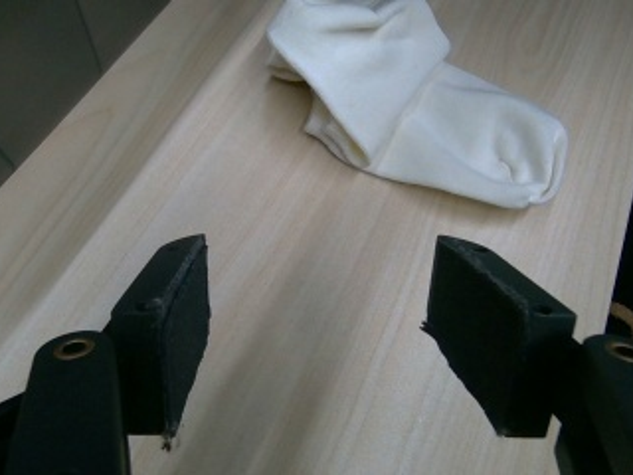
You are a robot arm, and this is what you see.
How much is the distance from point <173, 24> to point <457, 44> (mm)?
My estimate is 152 mm.

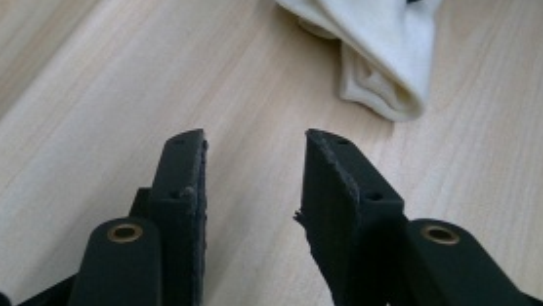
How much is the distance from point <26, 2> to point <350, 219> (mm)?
My estimate is 147 mm.

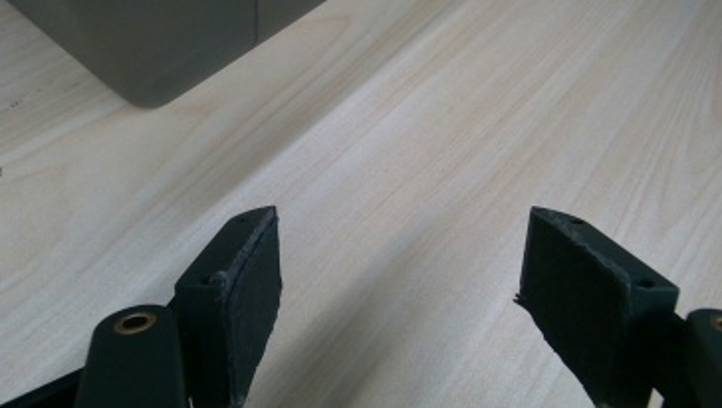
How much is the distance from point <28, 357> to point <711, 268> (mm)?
My estimate is 249 mm.

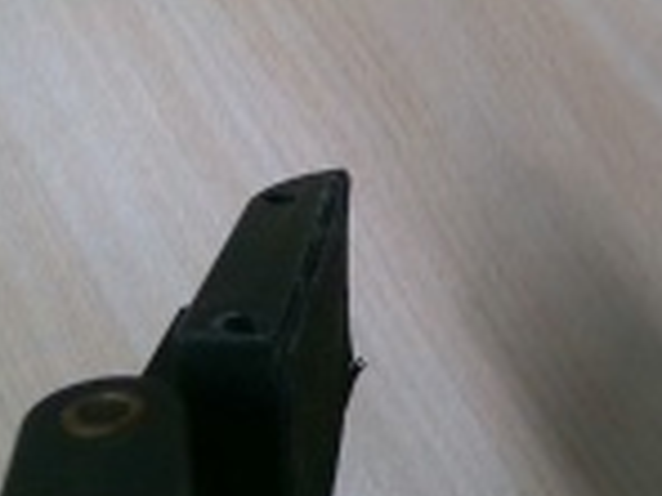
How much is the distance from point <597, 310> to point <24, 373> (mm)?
My estimate is 88 mm.

